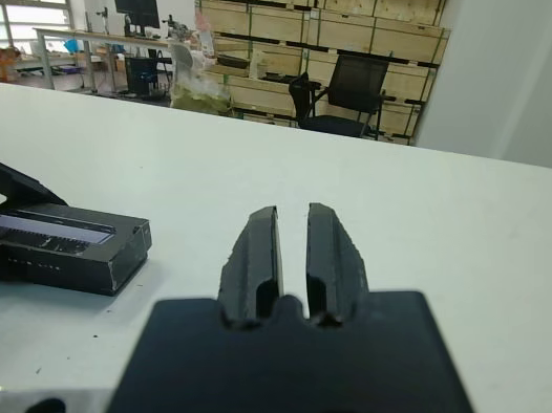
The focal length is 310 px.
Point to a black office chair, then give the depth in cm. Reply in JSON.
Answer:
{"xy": [354, 91], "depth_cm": 245.5}

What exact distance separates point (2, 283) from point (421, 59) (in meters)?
2.968

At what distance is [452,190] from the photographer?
0.484 metres

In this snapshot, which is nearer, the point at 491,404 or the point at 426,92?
the point at 491,404

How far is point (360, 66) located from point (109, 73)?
9.723 ft

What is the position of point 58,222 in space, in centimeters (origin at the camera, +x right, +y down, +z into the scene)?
(-16.5, 1.3, 24.7)

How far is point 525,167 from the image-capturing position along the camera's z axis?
26.86 inches

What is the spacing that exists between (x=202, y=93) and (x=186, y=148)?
7.370 ft

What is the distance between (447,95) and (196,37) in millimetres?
2218

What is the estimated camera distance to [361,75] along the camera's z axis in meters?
2.408

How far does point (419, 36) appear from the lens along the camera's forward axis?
249.4 centimetres

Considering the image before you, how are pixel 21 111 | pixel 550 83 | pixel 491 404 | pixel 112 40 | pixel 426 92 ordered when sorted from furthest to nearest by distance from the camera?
pixel 112 40 > pixel 426 92 > pixel 550 83 > pixel 21 111 > pixel 491 404

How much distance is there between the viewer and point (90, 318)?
0.674ft

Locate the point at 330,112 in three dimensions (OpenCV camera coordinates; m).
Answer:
(0.473, -0.816, 2.743)

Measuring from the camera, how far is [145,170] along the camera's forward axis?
434mm

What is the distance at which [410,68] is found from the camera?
8.468ft

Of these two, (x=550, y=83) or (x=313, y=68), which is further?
(x=313, y=68)

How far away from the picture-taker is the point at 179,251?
27.8cm
